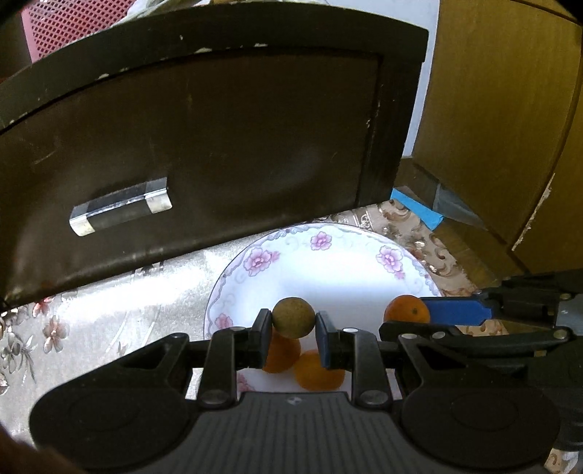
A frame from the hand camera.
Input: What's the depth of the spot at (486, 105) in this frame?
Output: 0.470 m
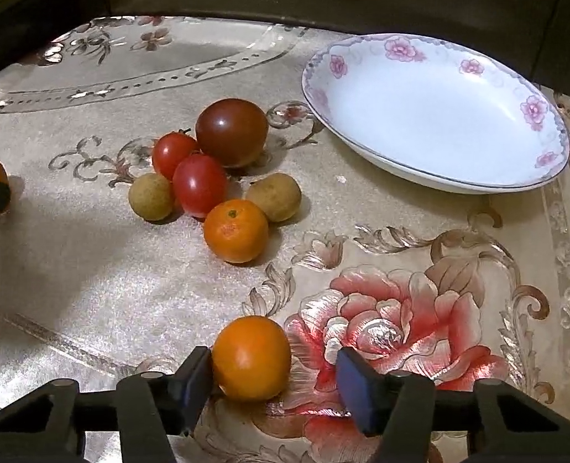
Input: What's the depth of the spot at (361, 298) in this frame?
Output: 0.186 m
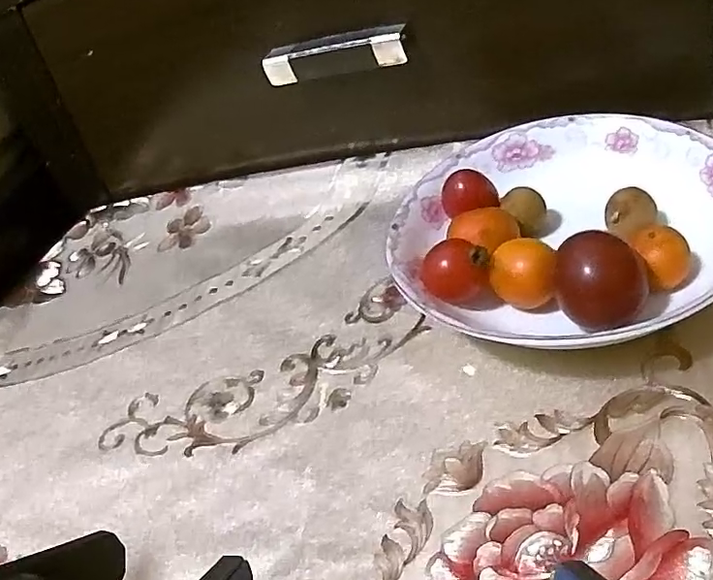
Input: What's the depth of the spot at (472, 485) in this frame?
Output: 0.269 m
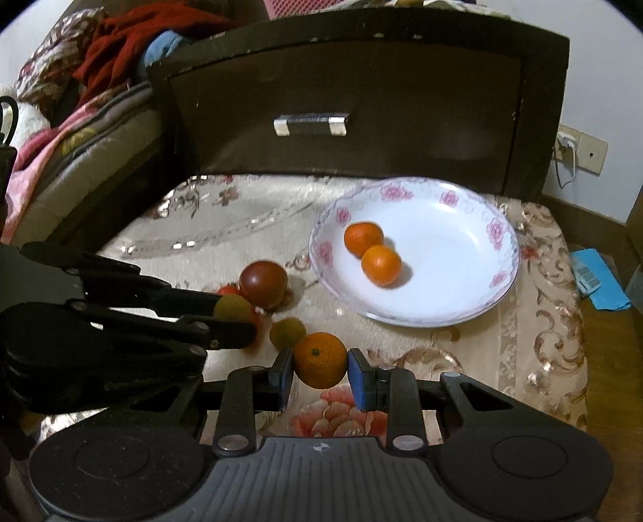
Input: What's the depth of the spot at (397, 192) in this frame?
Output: 0.299 m
